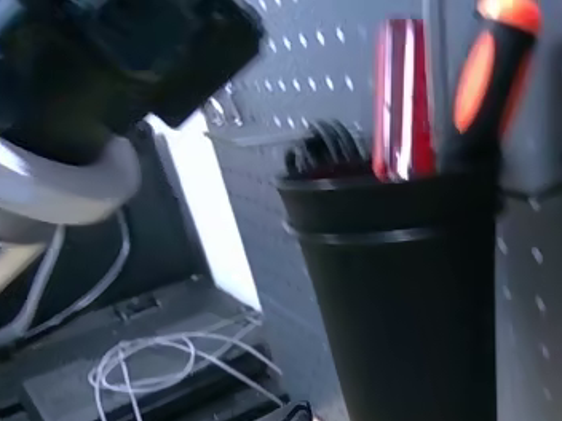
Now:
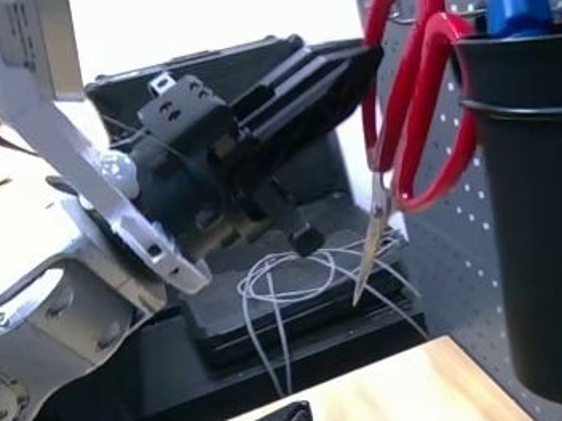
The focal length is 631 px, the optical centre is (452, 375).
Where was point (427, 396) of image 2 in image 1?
out of view
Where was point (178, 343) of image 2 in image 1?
out of view
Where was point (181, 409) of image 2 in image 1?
out of view
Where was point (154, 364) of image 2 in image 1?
out of view
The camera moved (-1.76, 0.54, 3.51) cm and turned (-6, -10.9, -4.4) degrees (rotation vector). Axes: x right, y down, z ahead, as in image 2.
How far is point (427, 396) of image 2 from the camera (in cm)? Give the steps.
In image 1: out of view, so can't triangulate
Estimated depth ≈ 60.5 cm
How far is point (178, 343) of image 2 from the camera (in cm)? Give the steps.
In image 1: out of view, so can't triangulate
Estimated depth ≈ 93.4 cm
